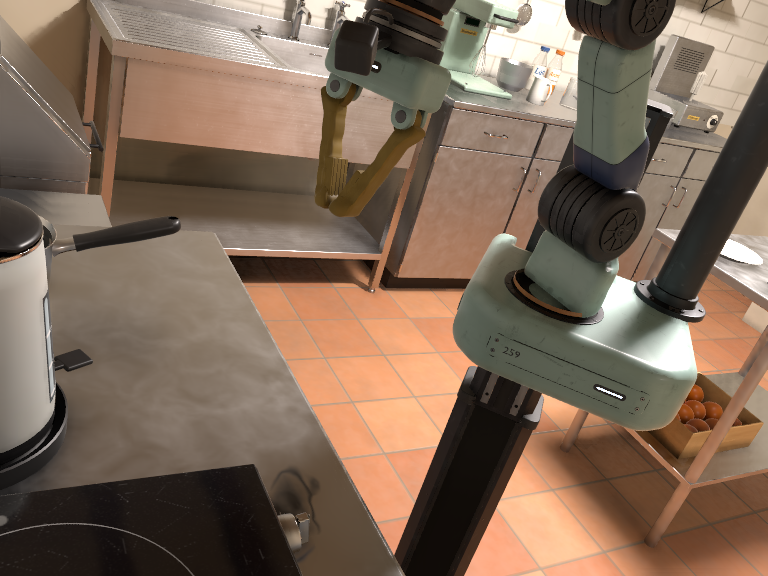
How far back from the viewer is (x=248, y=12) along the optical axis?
110.70 inches

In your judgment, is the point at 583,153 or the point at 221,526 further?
the point at 583,153

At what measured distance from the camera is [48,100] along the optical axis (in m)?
1.623

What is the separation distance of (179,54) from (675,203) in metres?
2.624

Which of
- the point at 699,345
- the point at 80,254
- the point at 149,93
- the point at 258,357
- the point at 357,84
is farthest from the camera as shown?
the point at 699,345

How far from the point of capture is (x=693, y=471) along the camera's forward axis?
2.011 metres

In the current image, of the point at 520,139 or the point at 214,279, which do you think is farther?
the point at 520,139

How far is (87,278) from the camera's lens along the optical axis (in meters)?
0.934

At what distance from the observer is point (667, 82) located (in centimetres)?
383.6

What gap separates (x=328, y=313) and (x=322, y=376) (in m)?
0.441

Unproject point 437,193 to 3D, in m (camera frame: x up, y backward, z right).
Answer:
(0.394, -2.935, 0.223)

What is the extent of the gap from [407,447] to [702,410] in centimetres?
96.6

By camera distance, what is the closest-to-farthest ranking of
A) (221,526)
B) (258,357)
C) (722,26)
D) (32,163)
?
(221,526) → (258,357) → (32,163) → (722,26)

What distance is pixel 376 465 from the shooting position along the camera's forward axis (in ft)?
6.974

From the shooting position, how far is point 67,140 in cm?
160.8

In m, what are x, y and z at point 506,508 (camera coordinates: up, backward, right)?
(-0.664, -2.117, 0.369)

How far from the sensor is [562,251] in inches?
30.74

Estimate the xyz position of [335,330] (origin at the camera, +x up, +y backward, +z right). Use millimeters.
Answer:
(-166, -2741, -189)

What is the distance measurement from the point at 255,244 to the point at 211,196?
0.439 metres

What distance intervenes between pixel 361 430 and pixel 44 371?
1689mm

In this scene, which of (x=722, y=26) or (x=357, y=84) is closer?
(x=357, y=84)

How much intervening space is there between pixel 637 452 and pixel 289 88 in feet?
5.917

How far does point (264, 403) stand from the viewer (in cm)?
80.9
